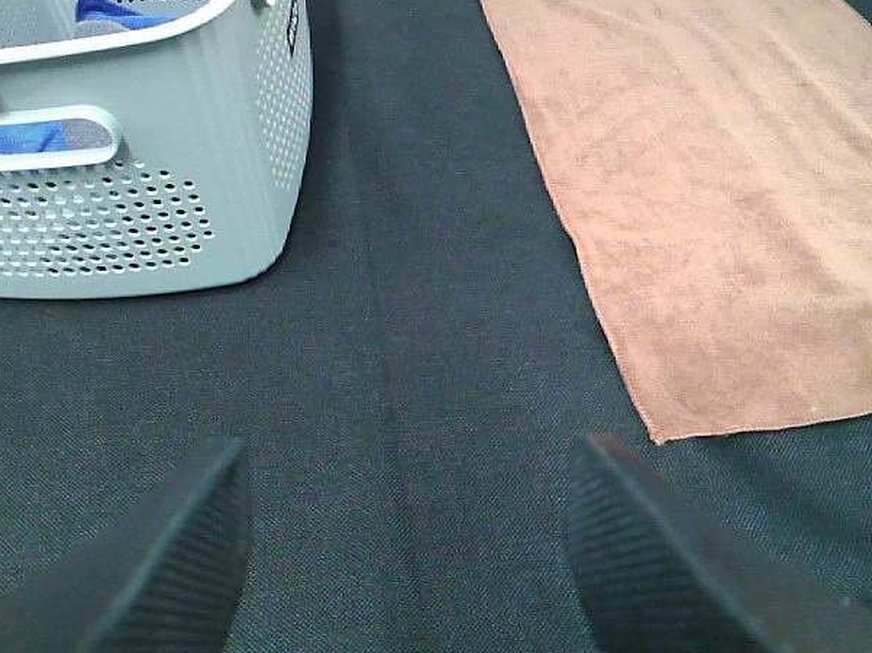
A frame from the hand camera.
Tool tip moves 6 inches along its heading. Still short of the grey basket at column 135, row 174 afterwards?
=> yes
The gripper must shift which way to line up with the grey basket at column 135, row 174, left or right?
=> left
